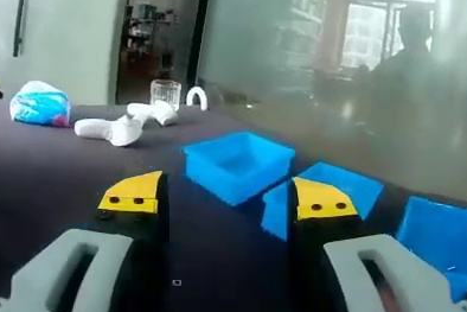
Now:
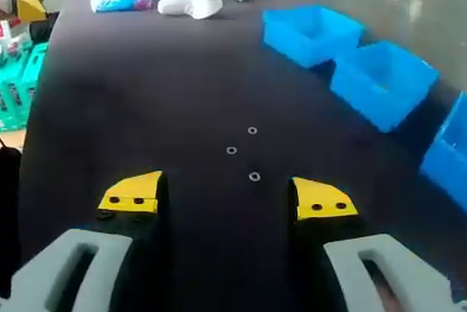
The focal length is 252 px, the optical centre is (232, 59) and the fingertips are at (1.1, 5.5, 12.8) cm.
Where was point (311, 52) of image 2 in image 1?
[238, 187]
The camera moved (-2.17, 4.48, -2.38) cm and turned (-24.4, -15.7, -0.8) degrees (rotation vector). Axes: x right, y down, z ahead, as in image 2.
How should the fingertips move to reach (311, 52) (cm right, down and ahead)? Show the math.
In image 1: (238, 187)
Lens distortion: too large to triangulate
Depth by eye ≈ 36.6 cm
Right of the camera ≈ 11.8 cm
Down from the camera ≈ -1.1 cm
From the fingertips = (right, down, depth) − fingertips = (11.8, -1.1, 36.6) − (1.1, 5.5, 12.8) = (10.7, -6.6, 23.8) cm
Between the fingers? no
